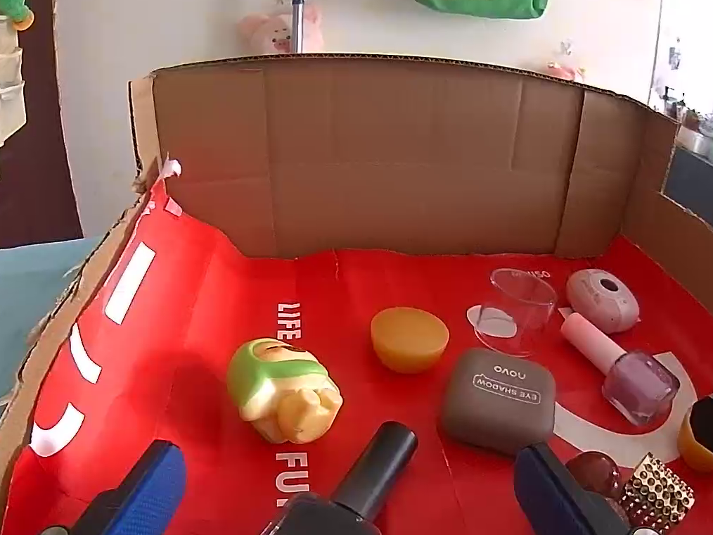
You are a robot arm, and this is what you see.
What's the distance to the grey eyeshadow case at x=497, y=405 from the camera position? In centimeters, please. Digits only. 16.3
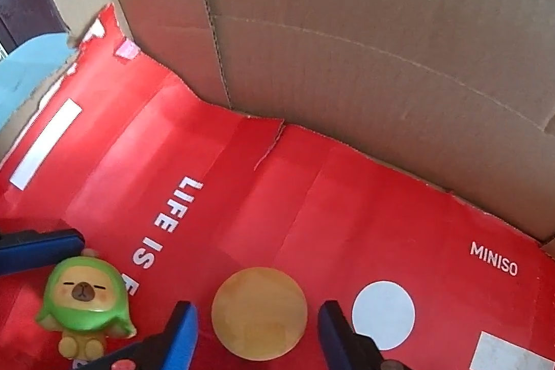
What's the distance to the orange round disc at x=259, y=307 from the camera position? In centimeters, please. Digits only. 11.8
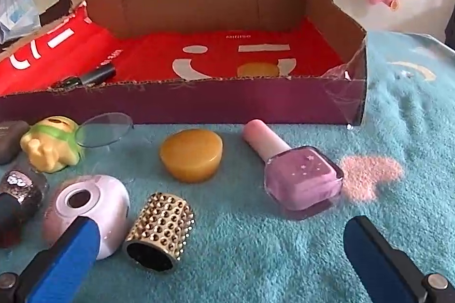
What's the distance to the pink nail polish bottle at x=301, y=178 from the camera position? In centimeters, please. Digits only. 14.3
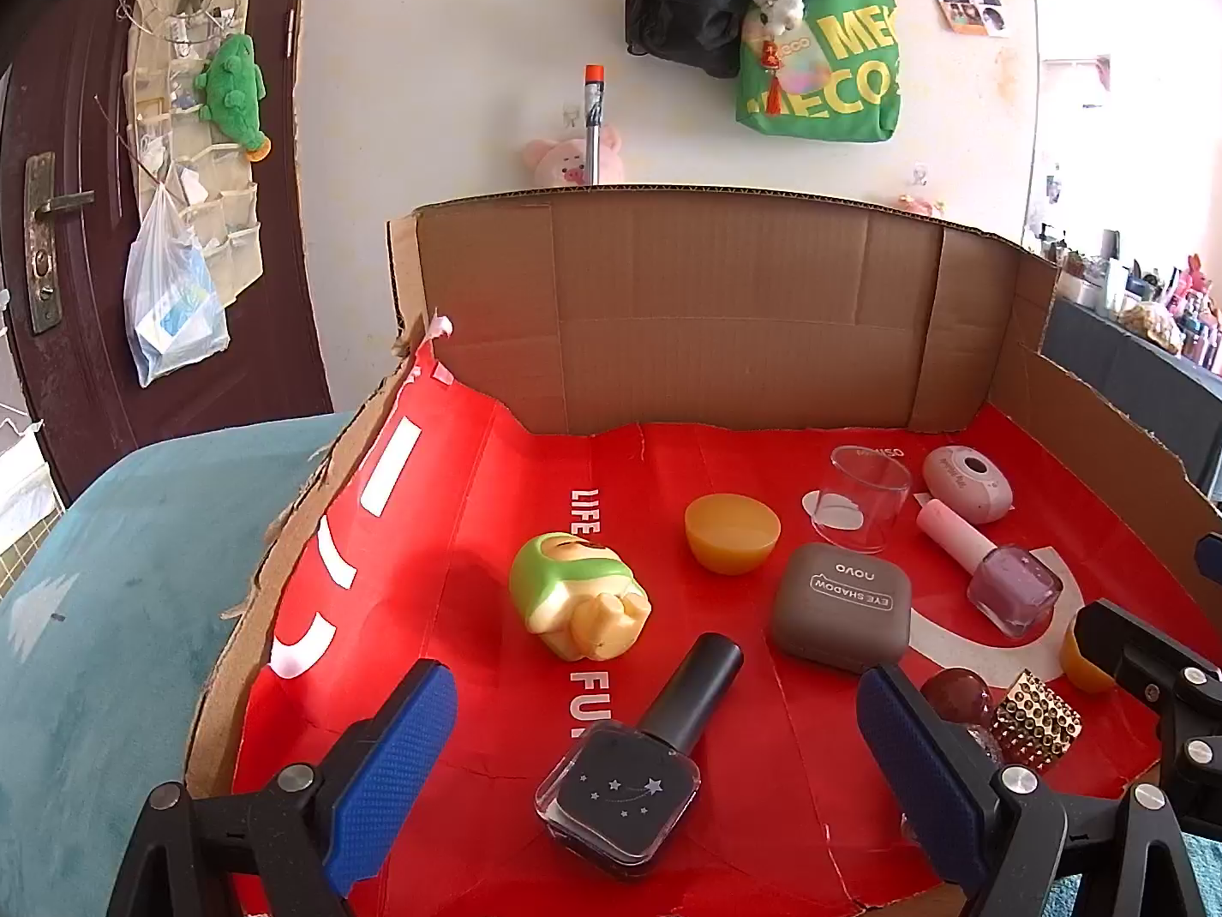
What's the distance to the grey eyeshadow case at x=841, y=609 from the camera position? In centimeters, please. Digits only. 16.4
